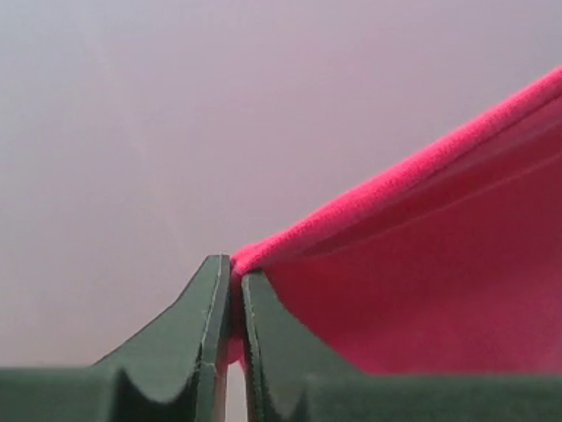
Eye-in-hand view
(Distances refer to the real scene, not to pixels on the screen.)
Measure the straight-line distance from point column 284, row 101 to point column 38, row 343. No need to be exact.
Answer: About 40 cm.
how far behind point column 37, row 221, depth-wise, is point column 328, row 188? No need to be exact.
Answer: Looks like 11 cm.
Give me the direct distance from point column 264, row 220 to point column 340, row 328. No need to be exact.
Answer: Roughly 55 cm.
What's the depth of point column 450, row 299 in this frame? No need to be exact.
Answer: It's roughly 16 cm from the lens.
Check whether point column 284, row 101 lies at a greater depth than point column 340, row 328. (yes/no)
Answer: yes
